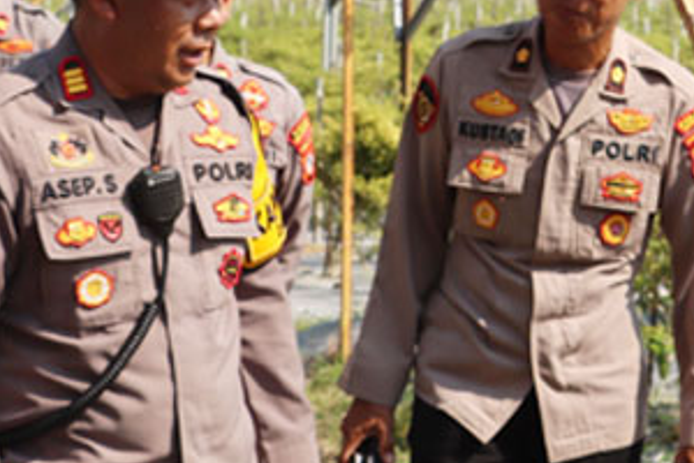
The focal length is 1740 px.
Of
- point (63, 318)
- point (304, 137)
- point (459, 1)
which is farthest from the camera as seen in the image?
point (459, 1)

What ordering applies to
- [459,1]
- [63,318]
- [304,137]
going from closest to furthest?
[63,318], [304,137], [459,1]

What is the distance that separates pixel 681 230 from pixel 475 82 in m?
0.50

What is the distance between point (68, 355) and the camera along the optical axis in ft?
8.24

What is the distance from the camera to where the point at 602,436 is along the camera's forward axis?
10.9ft

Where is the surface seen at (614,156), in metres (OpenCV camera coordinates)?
(0.51, -0.14, 3.34)

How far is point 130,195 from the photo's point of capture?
2.53 m

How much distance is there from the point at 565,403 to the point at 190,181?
1008mm

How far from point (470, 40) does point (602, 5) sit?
294 mm

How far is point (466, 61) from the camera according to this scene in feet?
11.4

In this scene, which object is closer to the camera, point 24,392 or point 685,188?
point 24,392

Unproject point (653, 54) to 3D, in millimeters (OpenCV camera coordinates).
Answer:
(607, -350, 3439)

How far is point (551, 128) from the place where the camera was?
11.0ft

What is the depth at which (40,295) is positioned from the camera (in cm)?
251

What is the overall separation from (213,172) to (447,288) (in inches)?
36.0

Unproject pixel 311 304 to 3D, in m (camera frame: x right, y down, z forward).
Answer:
(-0.22, 0.44, 10.60)

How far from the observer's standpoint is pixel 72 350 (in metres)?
2.51

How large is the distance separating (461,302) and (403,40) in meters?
6.03

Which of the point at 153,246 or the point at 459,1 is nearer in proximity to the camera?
the point at 153,246

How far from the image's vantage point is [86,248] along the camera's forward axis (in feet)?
8.14

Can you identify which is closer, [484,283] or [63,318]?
[63,318]

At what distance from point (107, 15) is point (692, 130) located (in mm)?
1326

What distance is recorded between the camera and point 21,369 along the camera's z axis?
2.52 meters
